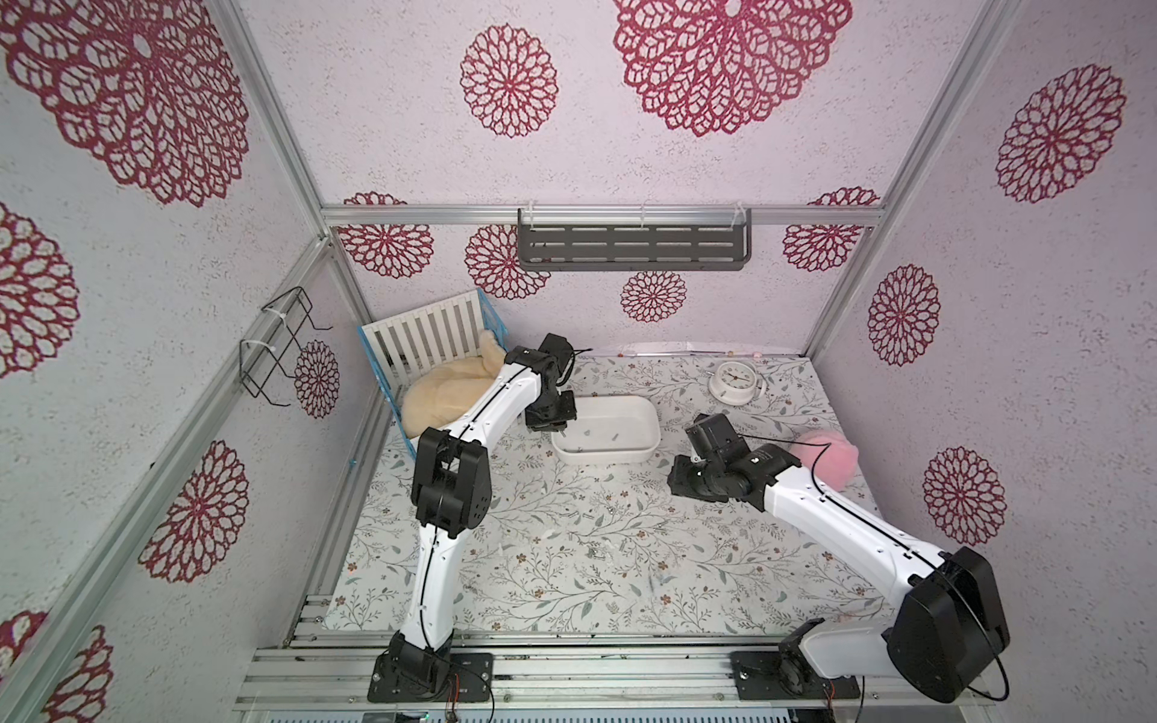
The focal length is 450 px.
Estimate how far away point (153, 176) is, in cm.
59.1
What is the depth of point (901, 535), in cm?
47.0
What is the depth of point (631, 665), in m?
0.78
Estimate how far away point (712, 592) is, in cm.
84.6
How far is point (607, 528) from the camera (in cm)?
93.2
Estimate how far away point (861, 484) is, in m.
0.99
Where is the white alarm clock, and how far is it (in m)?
(734, 382), 1.129 m
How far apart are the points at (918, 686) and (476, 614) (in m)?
0.65
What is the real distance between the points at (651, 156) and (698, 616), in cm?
88.0
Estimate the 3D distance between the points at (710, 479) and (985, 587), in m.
0.32
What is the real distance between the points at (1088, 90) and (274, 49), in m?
1.20
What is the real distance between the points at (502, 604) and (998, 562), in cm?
83.5
